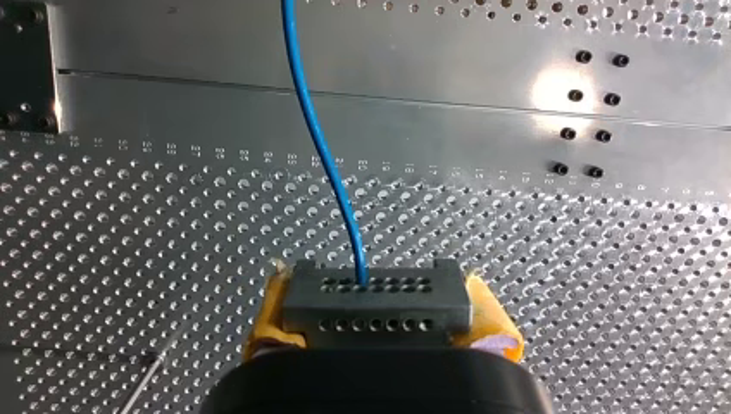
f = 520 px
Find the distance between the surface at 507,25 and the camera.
406 mm
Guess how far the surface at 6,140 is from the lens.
430 mm
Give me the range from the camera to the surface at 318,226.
456 mm
